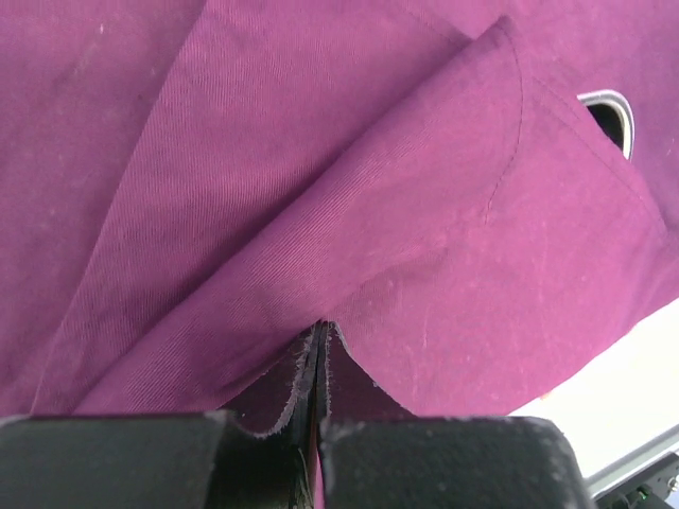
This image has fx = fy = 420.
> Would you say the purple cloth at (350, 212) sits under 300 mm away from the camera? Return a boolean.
true
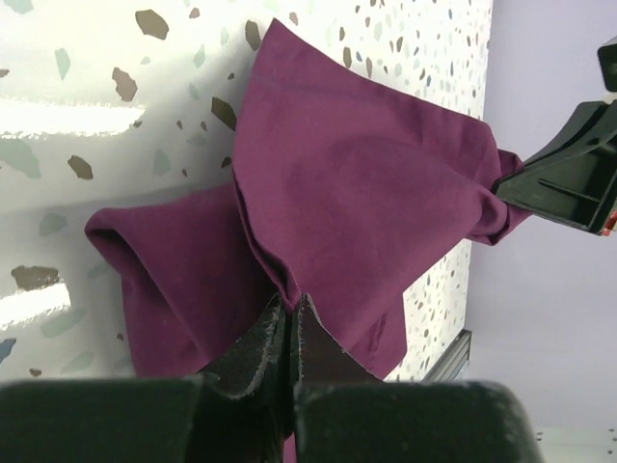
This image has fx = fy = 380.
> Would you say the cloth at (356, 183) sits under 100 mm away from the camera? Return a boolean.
false
